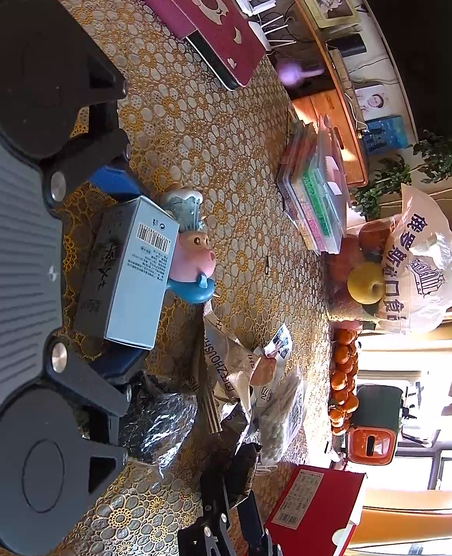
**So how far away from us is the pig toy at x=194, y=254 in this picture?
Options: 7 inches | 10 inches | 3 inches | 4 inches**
7 inches

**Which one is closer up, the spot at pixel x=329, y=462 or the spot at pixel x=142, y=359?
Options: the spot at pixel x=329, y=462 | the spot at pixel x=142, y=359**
the spot at pixel x=142, y=359

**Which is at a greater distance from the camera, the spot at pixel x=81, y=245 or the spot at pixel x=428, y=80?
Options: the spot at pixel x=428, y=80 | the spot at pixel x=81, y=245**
the spot at pixel x=428, y=80

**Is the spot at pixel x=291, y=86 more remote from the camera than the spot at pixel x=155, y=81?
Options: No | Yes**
Yes

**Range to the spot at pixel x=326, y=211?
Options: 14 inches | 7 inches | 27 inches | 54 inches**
14 inches

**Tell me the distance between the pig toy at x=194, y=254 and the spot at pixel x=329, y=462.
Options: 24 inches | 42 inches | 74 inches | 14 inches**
24 inches

